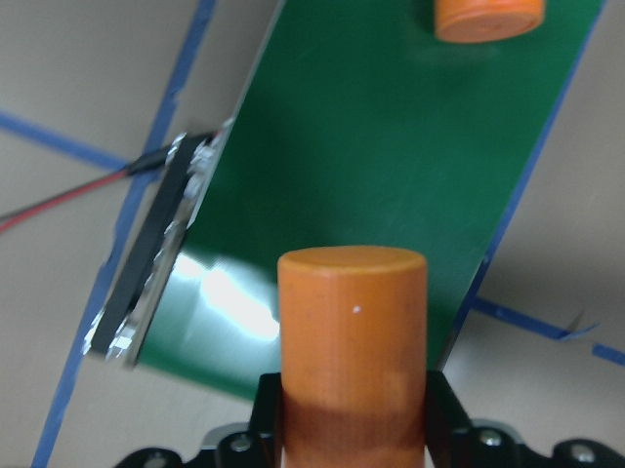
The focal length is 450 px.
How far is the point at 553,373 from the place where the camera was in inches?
13.42

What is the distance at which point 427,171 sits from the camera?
233 millimetres

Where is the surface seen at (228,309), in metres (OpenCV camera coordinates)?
(-0.045, 0.038, 0.232)

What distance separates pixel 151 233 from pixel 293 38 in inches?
4.79

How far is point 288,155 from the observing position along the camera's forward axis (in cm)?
22.5

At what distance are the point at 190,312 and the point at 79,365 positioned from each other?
127 millimetres

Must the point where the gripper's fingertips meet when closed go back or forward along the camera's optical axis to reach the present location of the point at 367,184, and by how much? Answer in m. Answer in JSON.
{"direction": "forward", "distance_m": 0.071}

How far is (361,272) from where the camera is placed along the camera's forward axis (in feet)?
0.42

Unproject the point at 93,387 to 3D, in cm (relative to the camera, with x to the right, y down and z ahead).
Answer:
(-15.0, 10.2, 30.5)

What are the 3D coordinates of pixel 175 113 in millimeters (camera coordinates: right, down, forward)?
(-88, -77, 285)

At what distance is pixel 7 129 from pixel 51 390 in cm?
17.1

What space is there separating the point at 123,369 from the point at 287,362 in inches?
8.35

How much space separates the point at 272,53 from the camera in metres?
0.22

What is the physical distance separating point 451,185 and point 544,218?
12.8 cm

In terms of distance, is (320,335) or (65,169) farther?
(65,169)

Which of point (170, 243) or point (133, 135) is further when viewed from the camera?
point (133, 135)

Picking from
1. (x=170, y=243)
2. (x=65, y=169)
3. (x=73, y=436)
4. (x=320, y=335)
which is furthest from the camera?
(x=73, y=436)

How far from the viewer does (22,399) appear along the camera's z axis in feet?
0.99

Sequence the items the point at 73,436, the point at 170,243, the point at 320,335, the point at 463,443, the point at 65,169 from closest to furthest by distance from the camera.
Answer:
1. the point at 463,443
2. the point at 320,335
3. the point at 170,243
4. the point at 65,169
5. the point at 73,436

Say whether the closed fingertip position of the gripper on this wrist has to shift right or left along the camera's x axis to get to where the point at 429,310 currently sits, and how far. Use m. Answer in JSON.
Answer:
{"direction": "right", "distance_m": 0.049}

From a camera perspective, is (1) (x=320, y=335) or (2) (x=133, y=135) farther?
(2) (x=133, y=135)

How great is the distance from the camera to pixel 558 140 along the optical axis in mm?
316

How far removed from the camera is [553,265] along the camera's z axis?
329mm

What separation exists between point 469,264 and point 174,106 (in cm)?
20.1

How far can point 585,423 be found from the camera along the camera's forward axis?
0.35 m

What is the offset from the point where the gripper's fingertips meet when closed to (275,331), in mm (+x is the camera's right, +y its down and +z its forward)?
(-33, -7, 76)

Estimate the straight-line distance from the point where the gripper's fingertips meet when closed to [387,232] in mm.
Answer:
99
